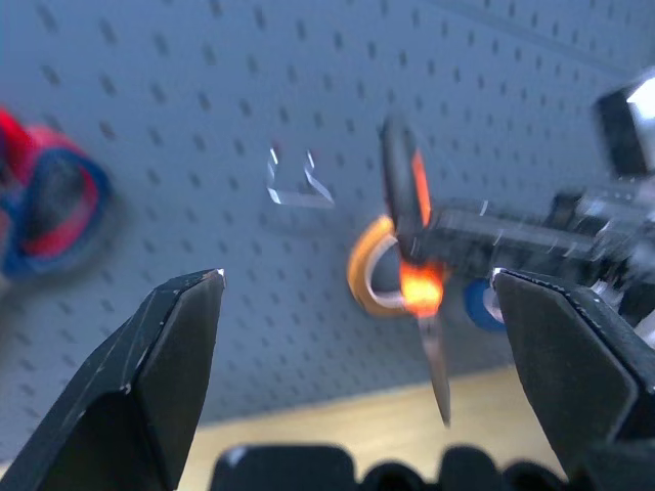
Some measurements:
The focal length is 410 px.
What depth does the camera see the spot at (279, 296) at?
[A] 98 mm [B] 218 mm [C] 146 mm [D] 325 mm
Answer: [D]
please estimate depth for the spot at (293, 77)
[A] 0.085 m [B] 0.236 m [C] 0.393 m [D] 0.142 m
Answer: [B]
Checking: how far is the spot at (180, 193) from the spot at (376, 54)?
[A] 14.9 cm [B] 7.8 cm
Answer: [A]
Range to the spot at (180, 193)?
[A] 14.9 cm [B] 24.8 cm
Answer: [B]
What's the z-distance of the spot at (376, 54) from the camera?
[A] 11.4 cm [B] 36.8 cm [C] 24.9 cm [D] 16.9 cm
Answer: [C]
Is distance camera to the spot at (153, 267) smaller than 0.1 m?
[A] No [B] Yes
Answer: [A]
